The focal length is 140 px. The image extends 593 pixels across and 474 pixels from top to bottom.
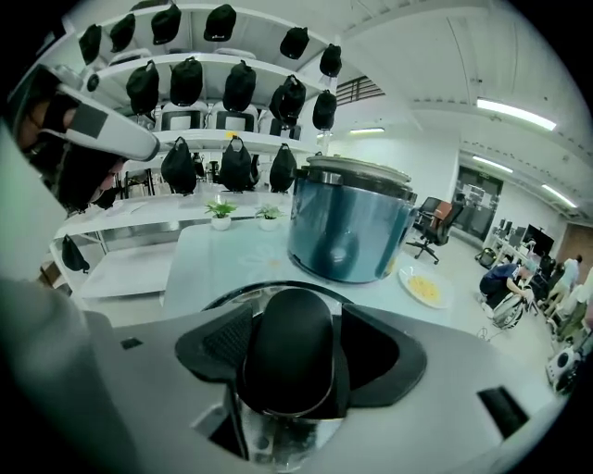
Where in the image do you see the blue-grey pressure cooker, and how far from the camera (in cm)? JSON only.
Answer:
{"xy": [350, 222], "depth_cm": 19.4}

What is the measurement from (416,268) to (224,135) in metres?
0.931

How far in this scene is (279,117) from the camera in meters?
0.593

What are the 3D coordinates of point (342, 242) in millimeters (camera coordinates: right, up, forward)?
(75, -7, 211)

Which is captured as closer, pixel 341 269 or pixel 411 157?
pixel 341 269

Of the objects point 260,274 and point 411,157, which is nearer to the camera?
point 260,274

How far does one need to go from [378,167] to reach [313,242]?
0.155 metres

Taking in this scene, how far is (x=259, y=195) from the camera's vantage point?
112.6 centimetres

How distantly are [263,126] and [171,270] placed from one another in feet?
3.208

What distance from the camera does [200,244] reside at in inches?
13.10

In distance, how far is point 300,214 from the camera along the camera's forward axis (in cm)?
25.6

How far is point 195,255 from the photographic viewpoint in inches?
11.30

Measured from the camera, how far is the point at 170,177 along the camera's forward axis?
17.97 inches

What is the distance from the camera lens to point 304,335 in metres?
0.073

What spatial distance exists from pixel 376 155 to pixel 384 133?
0.768 metres

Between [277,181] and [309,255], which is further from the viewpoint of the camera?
[277,181]

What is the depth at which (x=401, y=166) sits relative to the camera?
10.253 feet

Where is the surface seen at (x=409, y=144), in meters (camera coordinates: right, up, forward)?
(3.188, 2.584, 2.799)
